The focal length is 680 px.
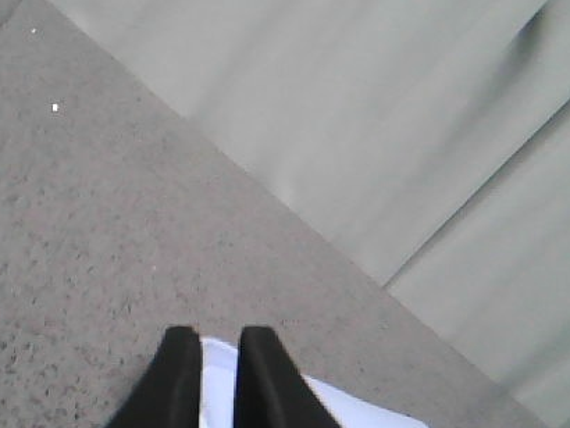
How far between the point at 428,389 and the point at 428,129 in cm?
23.0

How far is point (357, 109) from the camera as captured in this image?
0.633 metres

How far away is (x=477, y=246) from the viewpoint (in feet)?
2.266

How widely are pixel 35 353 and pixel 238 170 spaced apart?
1.307 ft

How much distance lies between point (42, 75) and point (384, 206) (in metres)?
0.351

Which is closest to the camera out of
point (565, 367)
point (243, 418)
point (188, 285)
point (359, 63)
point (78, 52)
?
point (243, 418)

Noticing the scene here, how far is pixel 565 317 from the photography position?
73.4 centimetres

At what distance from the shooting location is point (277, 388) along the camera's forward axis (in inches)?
3.63

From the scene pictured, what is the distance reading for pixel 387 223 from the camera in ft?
2.219

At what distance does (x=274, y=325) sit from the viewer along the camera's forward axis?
431 millimetres

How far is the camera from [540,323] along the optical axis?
2.415 feet

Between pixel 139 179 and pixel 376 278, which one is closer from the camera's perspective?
pixel 139 179

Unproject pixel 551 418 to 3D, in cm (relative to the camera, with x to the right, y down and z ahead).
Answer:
(28.5, 22.0, 78.7)

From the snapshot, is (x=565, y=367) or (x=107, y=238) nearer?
(x=107, y=238)

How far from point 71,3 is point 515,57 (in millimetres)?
391

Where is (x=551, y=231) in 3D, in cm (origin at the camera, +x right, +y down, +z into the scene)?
(25.4, 1.6, 69.0)

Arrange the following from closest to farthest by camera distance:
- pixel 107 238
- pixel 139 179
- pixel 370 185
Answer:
pixel 107 238, pixel 139 179, pixel 370 185

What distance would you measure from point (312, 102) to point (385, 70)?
0.232 feet

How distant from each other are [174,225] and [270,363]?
337mm

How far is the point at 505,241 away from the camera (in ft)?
2.264

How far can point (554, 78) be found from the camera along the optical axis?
2.069ft

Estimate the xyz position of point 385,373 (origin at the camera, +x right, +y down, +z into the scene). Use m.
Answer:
(0.073, 0.117, 0.521)

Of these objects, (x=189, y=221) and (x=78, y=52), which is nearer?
(x=189, y=221)
